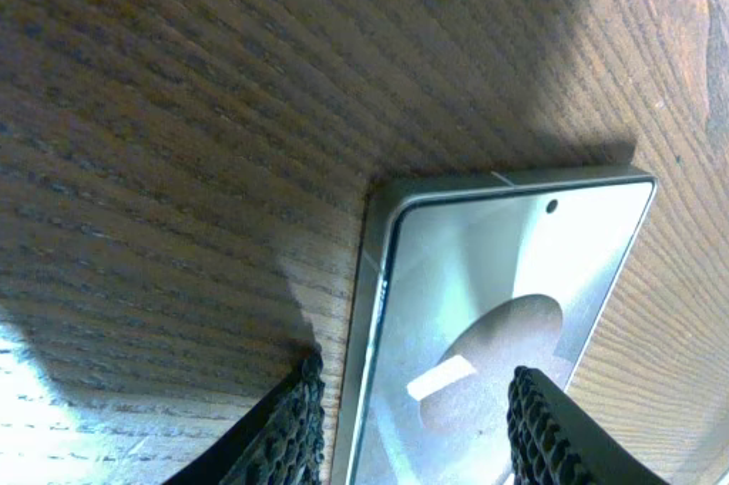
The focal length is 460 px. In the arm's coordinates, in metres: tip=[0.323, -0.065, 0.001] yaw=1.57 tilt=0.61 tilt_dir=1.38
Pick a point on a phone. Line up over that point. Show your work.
Phone: pixel (499, 279)
Spot straight below the gripper: (406, 374)
Offset right in the picture: about 0.023 m
Offset up in the picture: about 0.017 m
Picture right, in the arm's axes = (cos(yaw), sin(yaw)) = (cos(1.57), sin(1.57)) = (0.001, 1.000)
Picture up, in the arm's axes = (-sin(yaw), cos(yaw)) = (-1.000, 0.001)
Move = offset right * picture right + offset up * picture up = 0.023 * (0.001, 1.000) + 0.017 * (-1.000, 0.001) = (-0.017, 0.023) m
Target = tip + move = (0.323, -0.065) + (-0.017, 0.023) = (0.306, -0.042) m
Distance to move = sqrt((-0.017)^2 + 0.023^2) = 0.029 m
Lined up already (within 0.02 m)? 0.029 >= 0.02, so no
